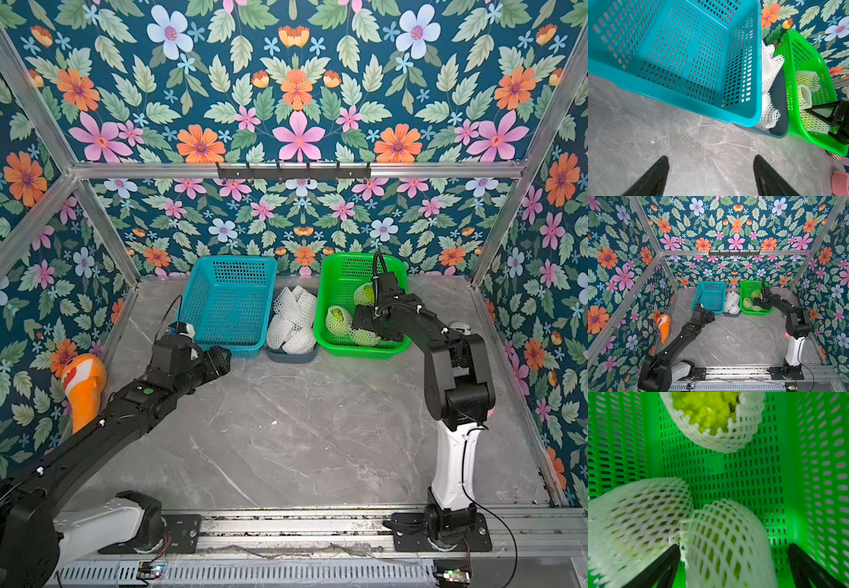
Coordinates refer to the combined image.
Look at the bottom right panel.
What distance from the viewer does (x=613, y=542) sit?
0.337 feet

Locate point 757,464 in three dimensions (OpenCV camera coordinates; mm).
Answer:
(51, -30, 135)

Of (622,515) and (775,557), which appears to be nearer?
(622,515)

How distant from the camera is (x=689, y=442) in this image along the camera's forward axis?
0.544 feet

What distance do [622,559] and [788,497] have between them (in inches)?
6.82

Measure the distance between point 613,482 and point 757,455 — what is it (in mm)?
180

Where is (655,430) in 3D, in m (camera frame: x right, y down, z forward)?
(-0.098, -0.088, 0.185)

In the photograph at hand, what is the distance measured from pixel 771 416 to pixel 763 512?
113mm

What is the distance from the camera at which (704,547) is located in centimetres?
9.1

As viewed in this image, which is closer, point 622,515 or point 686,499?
point 622,515

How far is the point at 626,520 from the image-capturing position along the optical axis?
0.111 meters

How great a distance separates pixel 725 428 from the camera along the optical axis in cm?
9.0

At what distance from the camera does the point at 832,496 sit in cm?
7.9

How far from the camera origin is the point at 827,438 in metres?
0.076

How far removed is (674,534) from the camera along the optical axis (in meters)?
0.124

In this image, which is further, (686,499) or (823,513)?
(686,499)

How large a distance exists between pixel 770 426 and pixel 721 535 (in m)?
0.131
